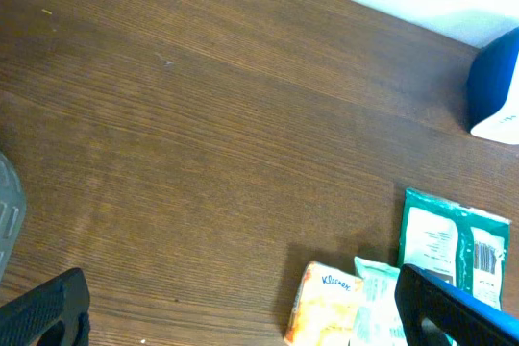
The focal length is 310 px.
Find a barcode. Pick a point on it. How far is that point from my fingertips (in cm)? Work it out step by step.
Where the fingertips would meet: at (240, 284), depth ≈ 9.5 cm
Barcode: at (485, 259), depth ≈ 34.2 cm
Ahead = object depth - fingertip depth = 34.2 - 9.5 = 24.7 cm
Right of the fingertips ≈ 26.9 cm
Down from the fingertips ≈ 6.2 cm
Straight-line distance = sqrt(ahead^2 + right^2 + down^2) = sqrt(24.7^2 + 26.9^2 + 6.2^2) = 37.0 cm
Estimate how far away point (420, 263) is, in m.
0.329
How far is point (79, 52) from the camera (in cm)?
30.8
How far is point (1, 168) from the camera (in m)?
0.225
